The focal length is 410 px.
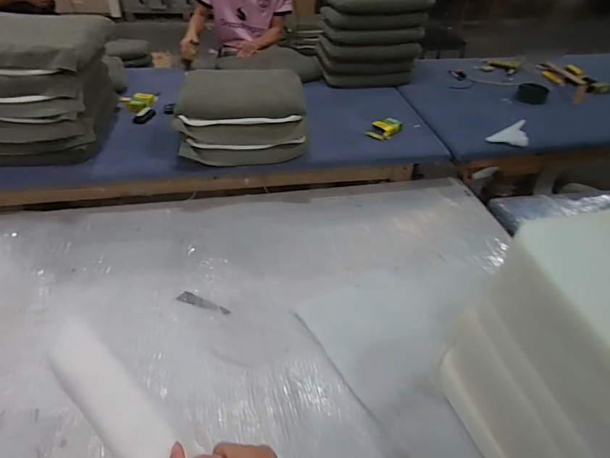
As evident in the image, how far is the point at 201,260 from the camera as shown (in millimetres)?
1215

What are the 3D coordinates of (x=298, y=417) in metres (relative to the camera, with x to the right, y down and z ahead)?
(-0.013, 0.411, 0.887)

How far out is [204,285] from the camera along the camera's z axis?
3.741ft

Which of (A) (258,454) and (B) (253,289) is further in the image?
(B) (253,289)

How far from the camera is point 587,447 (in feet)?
1.936

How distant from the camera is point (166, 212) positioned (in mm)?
1373

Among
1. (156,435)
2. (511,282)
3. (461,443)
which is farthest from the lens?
(461,443)

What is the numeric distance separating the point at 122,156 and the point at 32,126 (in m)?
0.261

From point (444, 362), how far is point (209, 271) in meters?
0.675

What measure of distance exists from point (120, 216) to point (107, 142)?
0.281 metres

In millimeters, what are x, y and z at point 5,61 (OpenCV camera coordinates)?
(-849, -475, 1150)

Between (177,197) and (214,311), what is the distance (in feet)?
2.106

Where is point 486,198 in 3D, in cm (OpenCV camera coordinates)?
(78.3, -13.3, 175.0)

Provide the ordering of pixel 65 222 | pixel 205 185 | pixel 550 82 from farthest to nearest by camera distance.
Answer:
pixel 550 82, pixel 205 185, pixel 65 222

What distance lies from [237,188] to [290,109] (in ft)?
1.280

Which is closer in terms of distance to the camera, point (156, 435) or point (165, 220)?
point (156, 435)

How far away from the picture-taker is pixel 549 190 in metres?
2.417

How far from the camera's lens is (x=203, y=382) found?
94.6cm

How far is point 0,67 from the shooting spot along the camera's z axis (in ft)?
3.777

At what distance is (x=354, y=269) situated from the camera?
1246 mm

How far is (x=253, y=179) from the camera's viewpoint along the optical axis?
59.67 inches

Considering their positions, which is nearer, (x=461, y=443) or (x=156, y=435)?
(x=156, y=435)

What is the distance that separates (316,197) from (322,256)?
0.941ft
